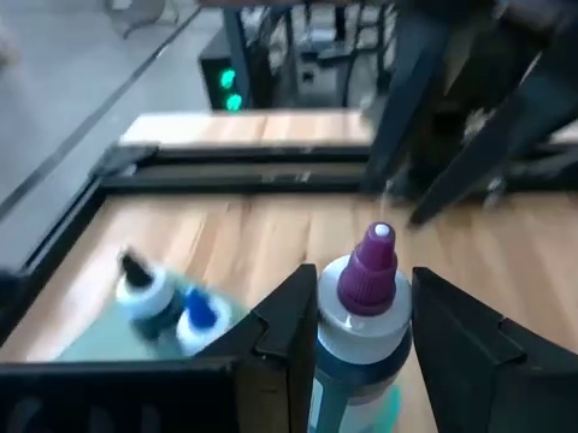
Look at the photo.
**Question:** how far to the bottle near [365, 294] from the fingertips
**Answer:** about 0.016 metres

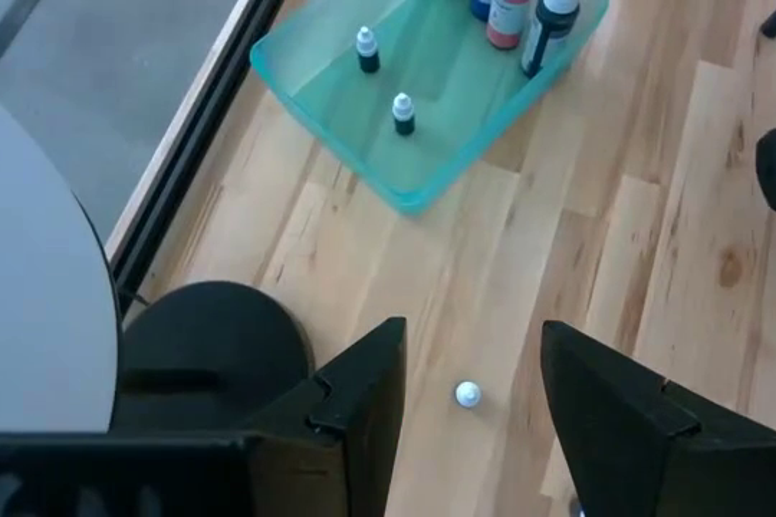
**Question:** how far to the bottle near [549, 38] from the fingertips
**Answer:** about 0.358 metres

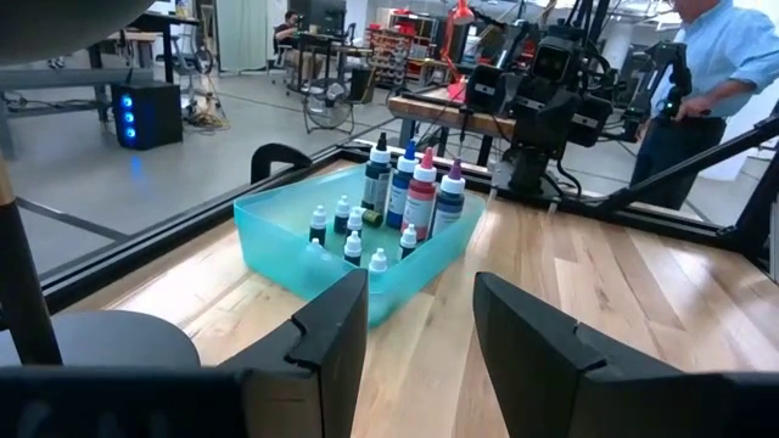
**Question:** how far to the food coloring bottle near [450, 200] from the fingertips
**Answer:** about 0.373 metres

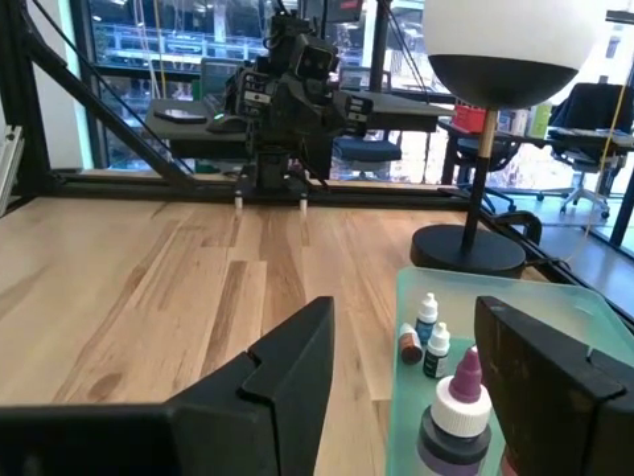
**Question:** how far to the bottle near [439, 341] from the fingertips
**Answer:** about 0.255 metres

